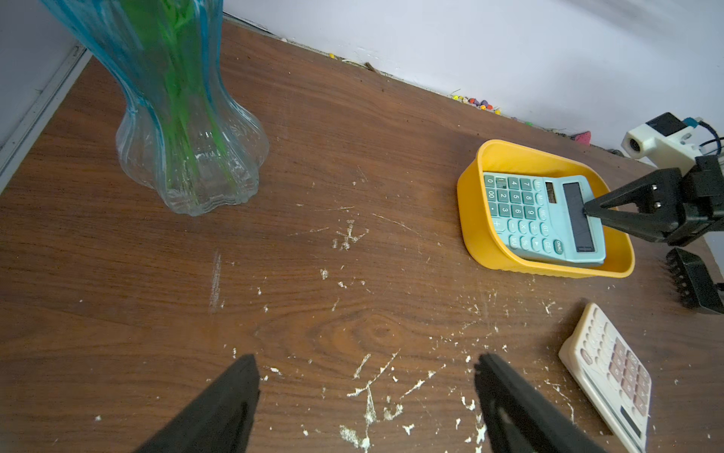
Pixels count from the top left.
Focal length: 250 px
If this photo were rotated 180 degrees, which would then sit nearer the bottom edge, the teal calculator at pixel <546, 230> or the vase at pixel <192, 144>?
The vase.
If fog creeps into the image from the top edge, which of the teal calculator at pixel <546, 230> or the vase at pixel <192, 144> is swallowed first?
The vase.
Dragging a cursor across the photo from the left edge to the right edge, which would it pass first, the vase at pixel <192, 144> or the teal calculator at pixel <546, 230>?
The vase.
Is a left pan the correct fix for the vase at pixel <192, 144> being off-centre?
Yes.
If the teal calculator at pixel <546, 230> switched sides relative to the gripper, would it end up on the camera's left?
Yes.
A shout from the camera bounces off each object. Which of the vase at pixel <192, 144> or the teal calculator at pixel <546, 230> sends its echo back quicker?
The vase.
